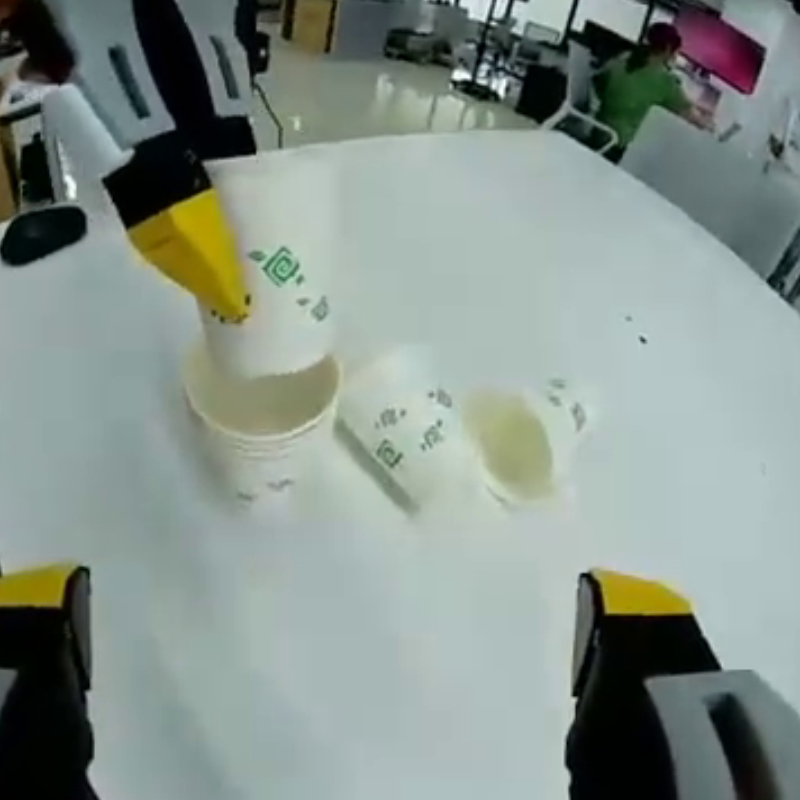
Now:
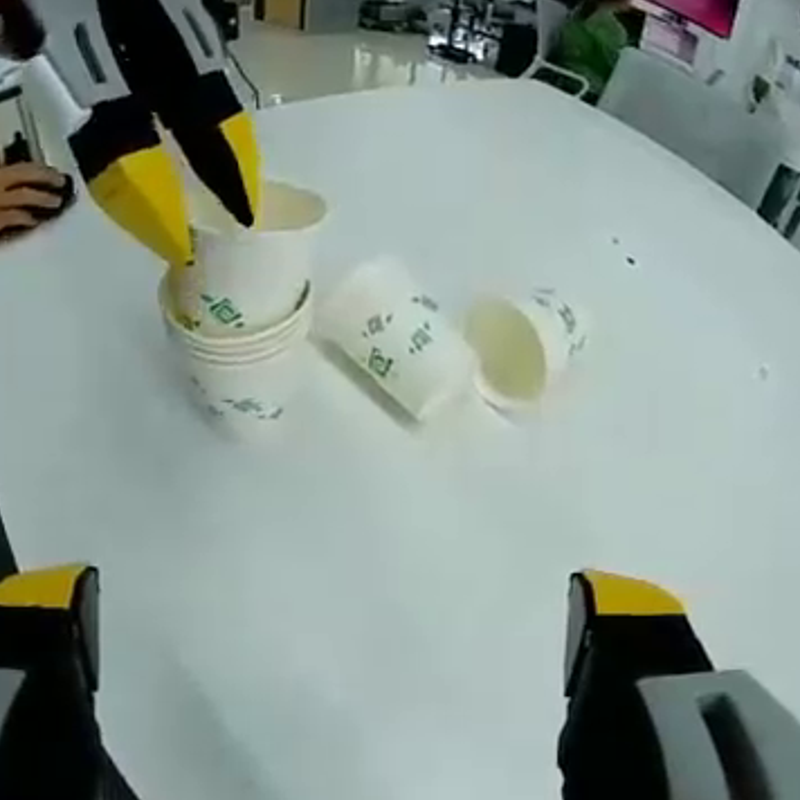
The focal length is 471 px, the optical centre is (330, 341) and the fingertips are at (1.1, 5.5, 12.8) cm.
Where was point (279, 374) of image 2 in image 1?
[290, 453]
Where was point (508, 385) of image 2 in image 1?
[515, 478]
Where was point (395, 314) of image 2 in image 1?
[409, 409]
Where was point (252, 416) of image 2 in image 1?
[260, 491]
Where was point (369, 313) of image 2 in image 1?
[384, 406]
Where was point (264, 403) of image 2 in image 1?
[272, 478]
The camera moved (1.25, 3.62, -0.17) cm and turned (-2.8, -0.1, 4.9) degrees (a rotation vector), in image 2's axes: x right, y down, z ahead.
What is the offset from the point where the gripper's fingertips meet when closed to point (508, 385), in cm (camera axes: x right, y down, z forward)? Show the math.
Same point in image 1: (515, 478)
Lens distortion: too large to triangulate
Estimated depth ≈ 28.8 cm
Right of the camera ≈ 11.5 cm
Down from the camera ≈ 2.9 cm
Offset = (right, down, depth) - fingertips = (11.5, 2.9, 28.8) - (1.1, 5.5, 12.8) = (10.4, -2.6, 16.0) cm
Between the fingers? no
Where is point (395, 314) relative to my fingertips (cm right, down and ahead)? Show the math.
Same point in image 1: (409, 409)
Lens distortion: small
With the camera's turn undone = (409, 409) rotated by (2.8, 0.1, -4.9) degrees = (414, 379)
Shift in y = 379 - 314 = 65 px
Pixels from centre = 379 - 341 = 38 px
Depth = (focal length * move down - pixels from centre * move ahead) / shift = (471 * 3.62 - 38 * (-0.17)) / 65 = (1705.02 - (-6.46)) / 65 = 1711.48 / 65 = 26.3 cm
Right of the camera = (x - centre x) * depth / focal length = (395 - 330) * 26.3 / 471 = 3.6 cm
Down from the camera = (y - centre y) * depth / focal length = (314 - 341) * 26.3 / 471 = -1.5 cm
Offset = (right, down, depth) - fingertips = (3.6, -1.5, 26.3) - (1.1, 5.5, 12.8) = (2.5, -7.0, 13.5) cm
Between the fingers? no
